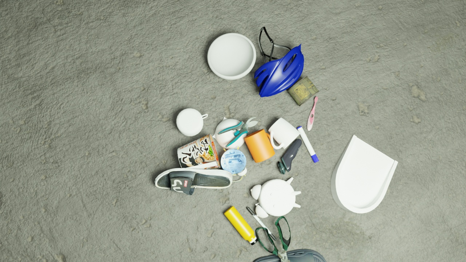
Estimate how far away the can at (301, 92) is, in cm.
122.0
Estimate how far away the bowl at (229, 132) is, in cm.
119.6
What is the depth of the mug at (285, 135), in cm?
118.7
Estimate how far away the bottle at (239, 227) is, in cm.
115.0
